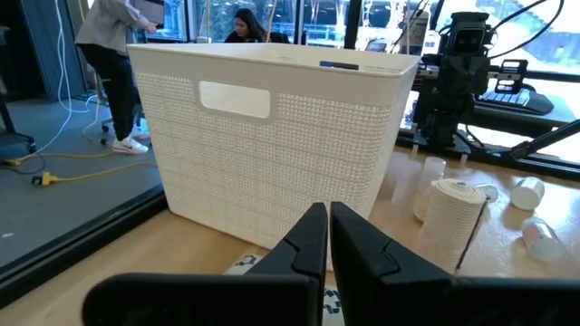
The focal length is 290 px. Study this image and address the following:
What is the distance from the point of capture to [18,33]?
3.270 m

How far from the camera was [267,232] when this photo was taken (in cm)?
31.8

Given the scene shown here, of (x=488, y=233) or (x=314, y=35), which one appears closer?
(x=488, y=233)

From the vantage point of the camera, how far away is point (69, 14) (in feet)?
11.494

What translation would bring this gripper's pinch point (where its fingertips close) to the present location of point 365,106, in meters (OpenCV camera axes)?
(0.040, -0.060, 0.093)

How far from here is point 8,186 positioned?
203.9cm

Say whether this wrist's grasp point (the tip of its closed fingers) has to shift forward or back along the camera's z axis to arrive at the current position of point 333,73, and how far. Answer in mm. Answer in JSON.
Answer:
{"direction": "forward", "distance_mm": 90}

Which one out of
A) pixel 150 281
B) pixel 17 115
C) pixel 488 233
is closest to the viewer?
pixel 150 281

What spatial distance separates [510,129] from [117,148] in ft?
9.445

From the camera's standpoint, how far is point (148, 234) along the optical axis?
353 mm

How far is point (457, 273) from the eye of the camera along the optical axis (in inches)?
13.26

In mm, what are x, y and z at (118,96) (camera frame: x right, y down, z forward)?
(-1443, -573, 2408)

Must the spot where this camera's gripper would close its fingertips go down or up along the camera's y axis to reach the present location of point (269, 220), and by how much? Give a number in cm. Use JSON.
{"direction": "down", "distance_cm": 3.8}

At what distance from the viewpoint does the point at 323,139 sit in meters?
0.229

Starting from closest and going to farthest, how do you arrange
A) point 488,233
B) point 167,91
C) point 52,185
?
point 167,91
point 488,233
point 52,185

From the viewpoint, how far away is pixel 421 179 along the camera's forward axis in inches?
18.12

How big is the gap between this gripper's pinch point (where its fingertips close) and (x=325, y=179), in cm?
14.0

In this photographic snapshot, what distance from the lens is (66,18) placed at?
347.9 cm

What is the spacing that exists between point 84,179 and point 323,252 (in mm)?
2664

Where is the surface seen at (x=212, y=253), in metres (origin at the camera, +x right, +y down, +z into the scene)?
(-0.091, 0.100, 0.333)

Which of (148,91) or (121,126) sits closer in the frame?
(148,91)

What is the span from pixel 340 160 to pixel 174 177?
21.0 cm

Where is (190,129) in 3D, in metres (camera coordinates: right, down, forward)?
(-0.101, -0.036, 0.291)

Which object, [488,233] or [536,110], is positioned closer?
[488,233]

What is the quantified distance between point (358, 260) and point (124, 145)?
9.866 ft

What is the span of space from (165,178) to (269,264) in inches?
12.93

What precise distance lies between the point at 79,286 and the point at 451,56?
2.069ft
